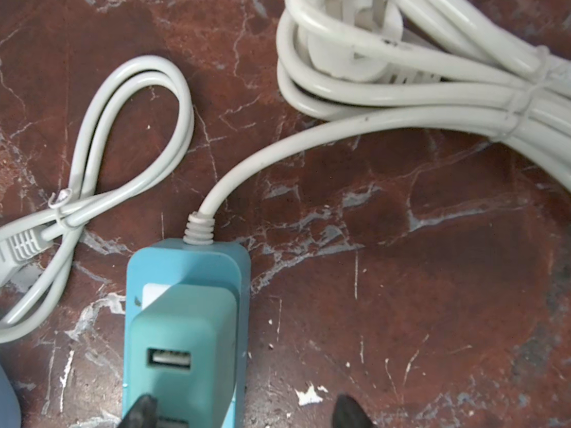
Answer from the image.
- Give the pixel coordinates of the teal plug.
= (x=188, y=324)
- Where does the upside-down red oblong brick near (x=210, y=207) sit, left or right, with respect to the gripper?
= Not in view
